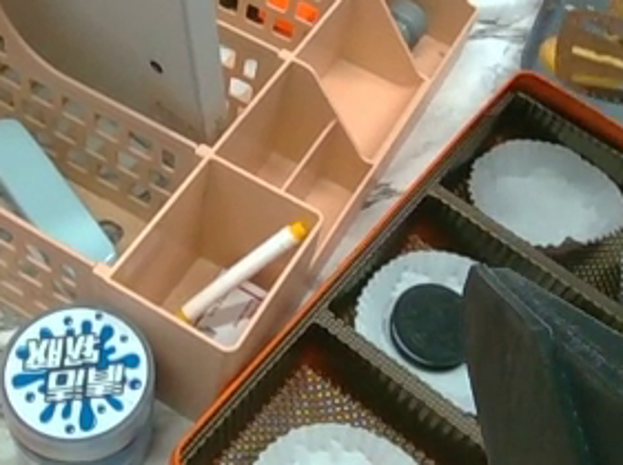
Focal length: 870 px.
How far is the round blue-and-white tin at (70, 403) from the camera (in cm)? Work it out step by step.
True span ≈ 5.9 cm
Edges: (5, 403), (151, 403)
Span in the image = 151 - 5 = 146 px
Depth = focal length · true span / span in the image = 870 · 5.9 / 146 = 35.2 cm
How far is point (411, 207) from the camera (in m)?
0.457
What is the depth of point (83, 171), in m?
0.481
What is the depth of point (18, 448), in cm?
37.1
